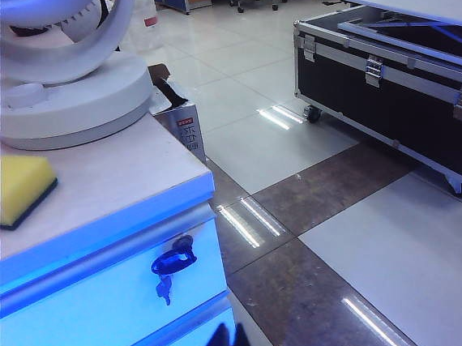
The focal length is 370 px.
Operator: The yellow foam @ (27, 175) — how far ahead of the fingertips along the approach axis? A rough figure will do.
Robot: Approx. 22 cm.
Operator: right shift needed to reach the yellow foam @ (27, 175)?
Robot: No.
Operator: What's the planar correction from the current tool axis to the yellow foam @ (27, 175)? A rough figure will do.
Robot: Left: 21 cm / down: 9 cm.
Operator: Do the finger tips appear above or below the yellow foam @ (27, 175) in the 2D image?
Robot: Below.
